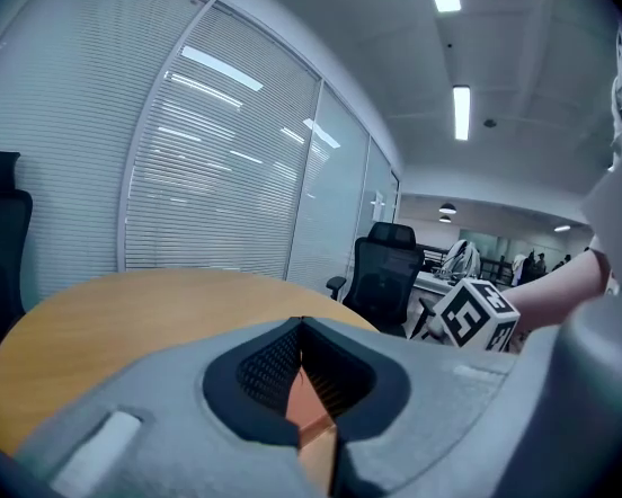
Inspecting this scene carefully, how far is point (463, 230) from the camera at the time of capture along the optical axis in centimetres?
556.5

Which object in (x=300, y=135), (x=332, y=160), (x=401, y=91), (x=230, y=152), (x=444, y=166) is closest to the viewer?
(x=230, y=152)

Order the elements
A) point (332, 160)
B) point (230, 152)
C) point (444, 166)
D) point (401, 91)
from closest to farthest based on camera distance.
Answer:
1. point (230, 152)
2. point (332, 160)
3. point (401, 91)
4. point (444, 166)

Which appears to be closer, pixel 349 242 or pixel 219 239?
pixel 219 239

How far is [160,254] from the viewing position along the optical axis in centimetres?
69.5

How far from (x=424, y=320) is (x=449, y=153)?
4.423 meters

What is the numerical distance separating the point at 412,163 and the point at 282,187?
403.3 centimetres

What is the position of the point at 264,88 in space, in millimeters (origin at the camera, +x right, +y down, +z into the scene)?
(-310, -1077, 838)

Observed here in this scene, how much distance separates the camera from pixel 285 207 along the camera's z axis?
1254mm

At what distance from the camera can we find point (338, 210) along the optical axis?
179.5 centimetres

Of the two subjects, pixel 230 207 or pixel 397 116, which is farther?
pixel 397 116

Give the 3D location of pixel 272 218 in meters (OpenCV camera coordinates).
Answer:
(-0.279, -0.221, 1.183)

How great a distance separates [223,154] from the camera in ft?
2.664

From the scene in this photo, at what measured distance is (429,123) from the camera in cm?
254.4

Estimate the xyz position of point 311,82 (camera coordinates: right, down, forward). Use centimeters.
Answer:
(1.7, -144.8, 109.6)

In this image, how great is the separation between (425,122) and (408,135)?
57.4 centimetres

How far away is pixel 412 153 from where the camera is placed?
3.574 metres

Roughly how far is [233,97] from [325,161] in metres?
0.940

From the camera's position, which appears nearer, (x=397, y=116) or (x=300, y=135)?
(x=300, y=135)

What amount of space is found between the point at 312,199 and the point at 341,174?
561mm

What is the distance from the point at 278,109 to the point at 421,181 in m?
3.924

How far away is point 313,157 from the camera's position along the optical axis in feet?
4.379

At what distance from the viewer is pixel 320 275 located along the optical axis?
1809 millimetres
